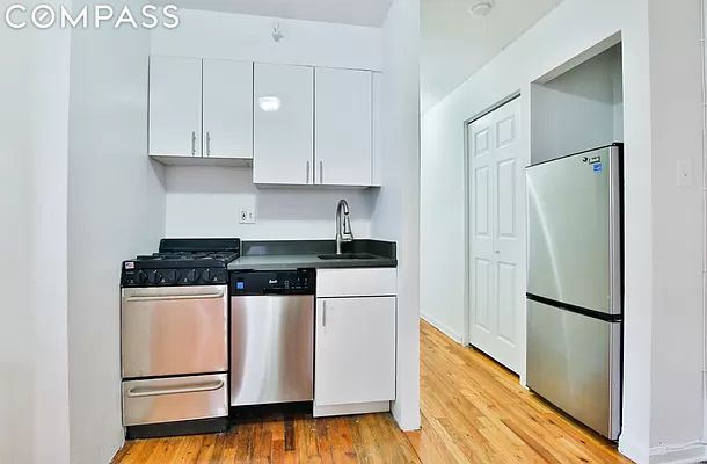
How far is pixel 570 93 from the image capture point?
110 inches

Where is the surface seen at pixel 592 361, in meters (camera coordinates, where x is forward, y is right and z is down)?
(2.12, 1.29, 0.69)

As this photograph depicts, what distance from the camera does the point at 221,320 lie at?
83.7 inches

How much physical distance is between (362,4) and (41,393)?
8.26 ft

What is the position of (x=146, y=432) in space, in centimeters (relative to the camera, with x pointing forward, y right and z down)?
(209, -110, 106)

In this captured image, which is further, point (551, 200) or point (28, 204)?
point (551, 200)

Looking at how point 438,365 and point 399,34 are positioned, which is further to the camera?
point 438,365

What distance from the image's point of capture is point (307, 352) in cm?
223

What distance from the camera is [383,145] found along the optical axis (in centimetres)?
260

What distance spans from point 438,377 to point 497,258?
109 cm

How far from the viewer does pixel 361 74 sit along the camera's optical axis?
262 centimetres

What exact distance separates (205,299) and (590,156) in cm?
220

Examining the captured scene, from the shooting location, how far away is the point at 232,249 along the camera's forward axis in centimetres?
272

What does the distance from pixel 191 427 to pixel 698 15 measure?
10.9ft

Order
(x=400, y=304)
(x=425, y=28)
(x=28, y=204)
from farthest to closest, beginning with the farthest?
(x=425, y=28)
(x=400, y=304)
(x=28, y=204)

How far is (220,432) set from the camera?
2.15 m

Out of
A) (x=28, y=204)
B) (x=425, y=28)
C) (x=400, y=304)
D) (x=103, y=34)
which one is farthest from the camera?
(x=425, y=28)

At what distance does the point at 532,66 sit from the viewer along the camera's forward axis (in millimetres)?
2725

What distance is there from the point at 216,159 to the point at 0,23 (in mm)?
1178

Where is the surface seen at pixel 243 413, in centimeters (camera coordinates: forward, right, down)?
(233, -65, 107)

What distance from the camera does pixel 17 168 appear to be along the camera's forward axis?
58.6 inches

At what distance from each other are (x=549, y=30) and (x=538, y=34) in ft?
0.39
